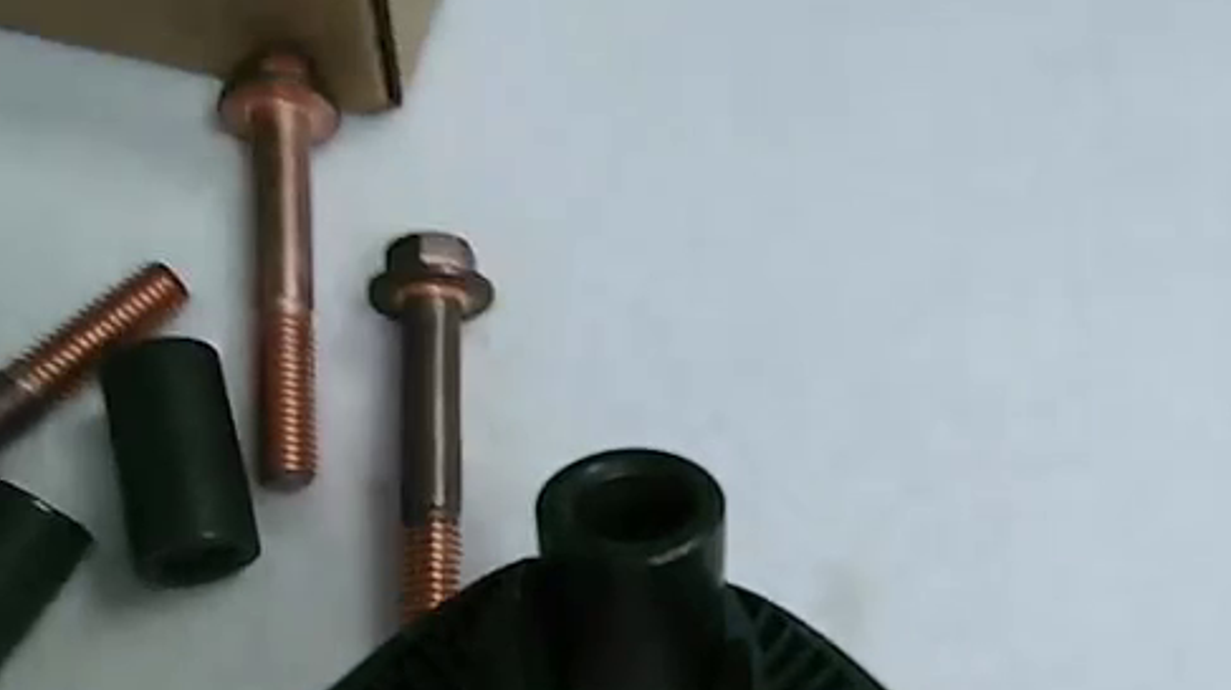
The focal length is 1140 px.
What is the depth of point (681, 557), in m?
0.113
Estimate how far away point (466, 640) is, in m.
0.116
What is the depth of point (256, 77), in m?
0.199
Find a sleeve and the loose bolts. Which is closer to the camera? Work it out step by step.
Sleeve: at (640, 643), depth ≈ 11.8 cm
Loose bolts: at (433, 405), depth ≈ 18.2 cm
Depths: 11.8 < 18.2
Closer to the camera: sleeve
